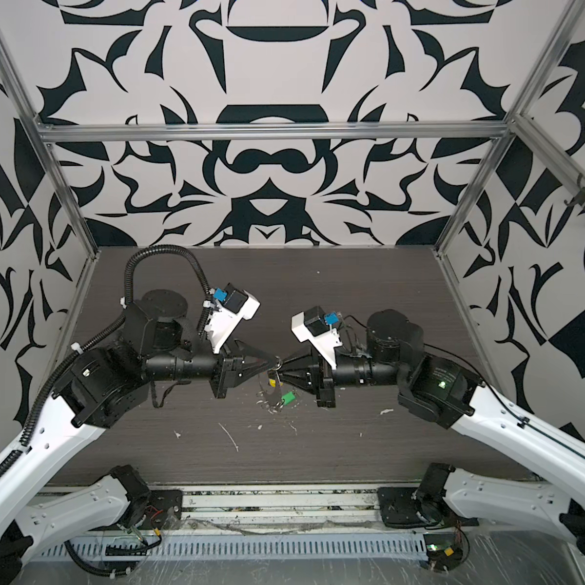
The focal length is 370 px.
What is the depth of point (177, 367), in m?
0.484
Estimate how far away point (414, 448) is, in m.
0.847
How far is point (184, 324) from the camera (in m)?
0.432
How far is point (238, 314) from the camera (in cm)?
50.2
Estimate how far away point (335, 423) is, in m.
0.872
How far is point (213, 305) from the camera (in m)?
0.495
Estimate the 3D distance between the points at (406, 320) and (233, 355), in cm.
23.4
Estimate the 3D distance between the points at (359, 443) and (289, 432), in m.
0.163
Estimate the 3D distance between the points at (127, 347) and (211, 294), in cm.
12.3
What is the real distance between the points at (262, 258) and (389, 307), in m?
0.730
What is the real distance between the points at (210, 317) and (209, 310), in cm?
1.5
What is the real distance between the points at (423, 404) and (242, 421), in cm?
49.3
